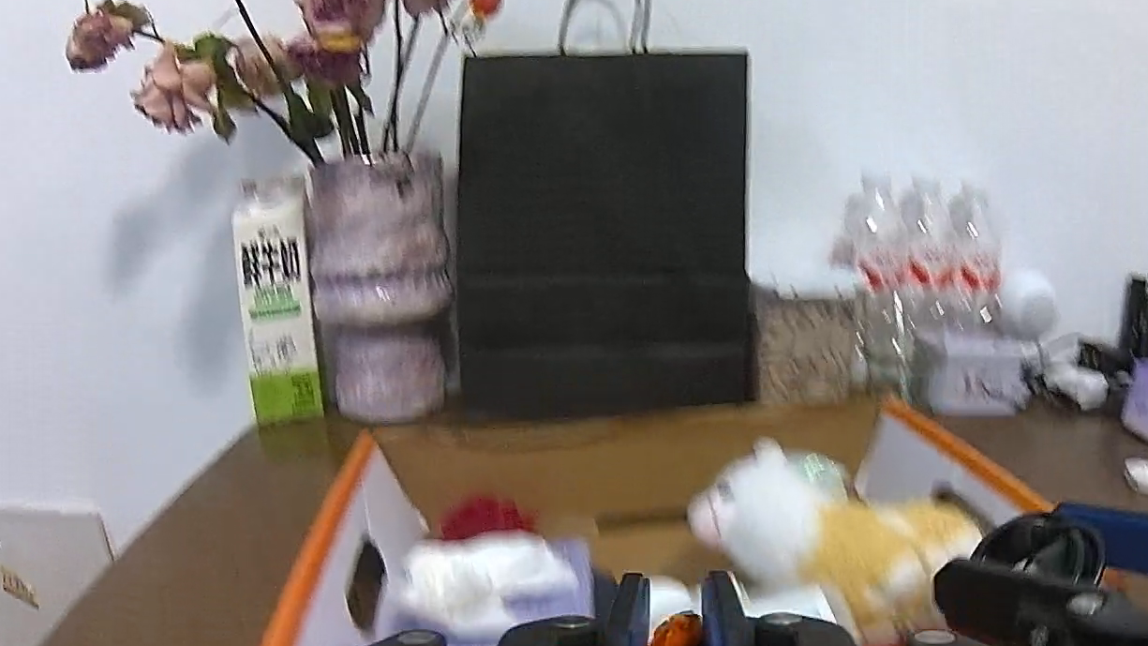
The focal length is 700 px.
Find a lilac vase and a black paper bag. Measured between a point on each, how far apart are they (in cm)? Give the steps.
Lilac vase: pixel (383, 284), depth ≈ 56.5 cm
Black paper bag: pixel (603, 229), depth ≈ 58.8 cm
Difference across the image ≈ 19.8 cm
Depth difference = 58.8 - 56.5 = 2.3 cm
Distance = √(difference across the image² + depth difference²) = √(19.8² + 2.3²) = 19.9 cm
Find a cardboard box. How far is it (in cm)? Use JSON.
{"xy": [622, 441], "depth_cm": 41.9}
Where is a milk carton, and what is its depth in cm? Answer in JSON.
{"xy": [278, 303], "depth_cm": 57.7}
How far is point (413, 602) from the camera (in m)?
0.256
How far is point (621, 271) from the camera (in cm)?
60.1
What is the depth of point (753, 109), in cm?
67.4
